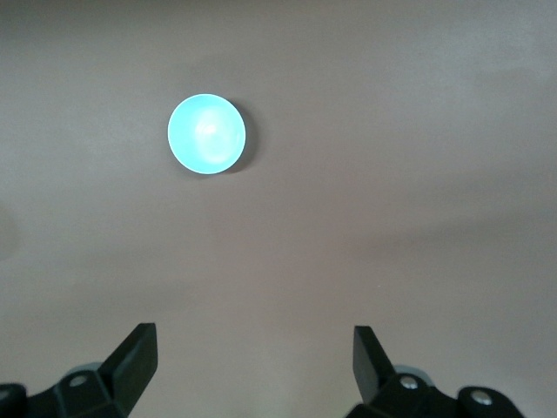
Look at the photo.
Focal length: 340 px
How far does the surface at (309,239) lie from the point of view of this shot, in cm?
Roughly 58.2 cm
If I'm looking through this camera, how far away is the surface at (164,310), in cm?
Roughly 62.2 cm
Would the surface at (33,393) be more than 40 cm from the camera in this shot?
Yes
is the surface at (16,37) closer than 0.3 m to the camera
No
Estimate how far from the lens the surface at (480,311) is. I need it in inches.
Roughly 23.3 in
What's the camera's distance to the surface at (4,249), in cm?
Roughly 61.3 cm
